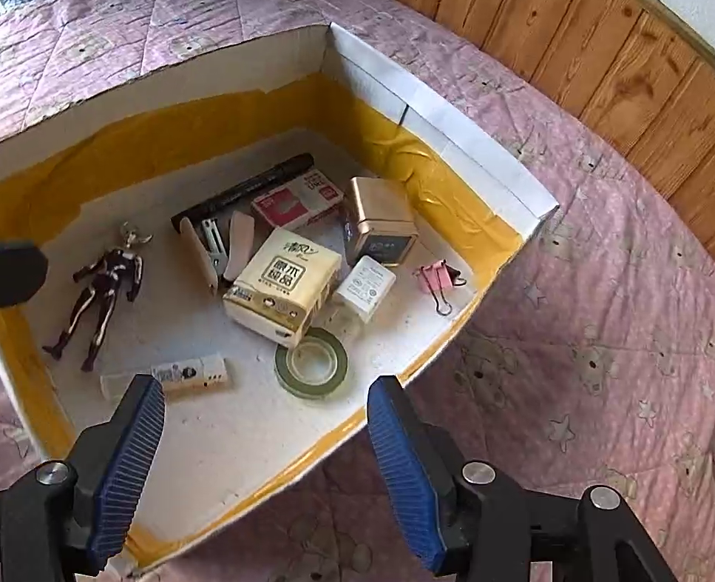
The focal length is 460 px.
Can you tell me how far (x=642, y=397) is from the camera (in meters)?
0.377

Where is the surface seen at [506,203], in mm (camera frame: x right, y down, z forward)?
(106, -59, 305)

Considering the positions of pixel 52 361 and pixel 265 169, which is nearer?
pixel 52 361

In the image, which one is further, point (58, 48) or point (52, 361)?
point (58, 48)

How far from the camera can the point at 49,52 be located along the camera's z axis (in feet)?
1.289

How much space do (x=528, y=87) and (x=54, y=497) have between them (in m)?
0.693

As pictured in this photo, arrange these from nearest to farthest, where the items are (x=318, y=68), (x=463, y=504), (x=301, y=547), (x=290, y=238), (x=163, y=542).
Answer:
1. (x=463, y=504)
2. (x=163, y=542)
3. (x=301, y=547)
4. (x=290, y=238)
5. (x=318, y=68)

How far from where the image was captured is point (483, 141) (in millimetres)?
288

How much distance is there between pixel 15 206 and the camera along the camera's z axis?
0.723 ft

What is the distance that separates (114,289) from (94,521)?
0.248 metres

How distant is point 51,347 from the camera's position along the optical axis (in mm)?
250

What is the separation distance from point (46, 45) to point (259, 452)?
523 millimetres

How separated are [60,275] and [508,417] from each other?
35.1 centimetres

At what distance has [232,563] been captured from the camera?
0.747ft

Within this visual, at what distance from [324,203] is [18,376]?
0.260 meters

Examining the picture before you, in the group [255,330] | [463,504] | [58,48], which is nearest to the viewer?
[463,504]

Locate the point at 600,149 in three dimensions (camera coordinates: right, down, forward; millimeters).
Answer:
(351, -187, 554)

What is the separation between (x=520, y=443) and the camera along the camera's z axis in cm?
32.1

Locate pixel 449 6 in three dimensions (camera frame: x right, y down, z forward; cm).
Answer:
(16.6, -43.6, 60.5)

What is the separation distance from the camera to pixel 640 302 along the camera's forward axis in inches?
17.29

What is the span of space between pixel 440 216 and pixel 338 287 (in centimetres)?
9.9

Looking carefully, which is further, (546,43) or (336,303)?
(546,43)

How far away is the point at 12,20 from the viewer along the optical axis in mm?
408
